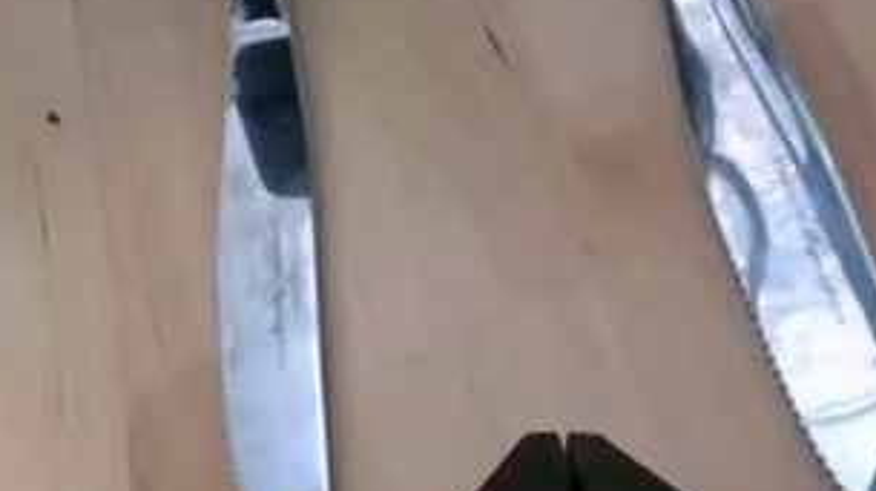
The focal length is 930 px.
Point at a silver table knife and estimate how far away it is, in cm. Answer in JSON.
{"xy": [814, 294], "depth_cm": 13.1}
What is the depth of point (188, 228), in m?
0.171
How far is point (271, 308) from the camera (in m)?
0.158
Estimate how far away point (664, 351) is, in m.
0.136
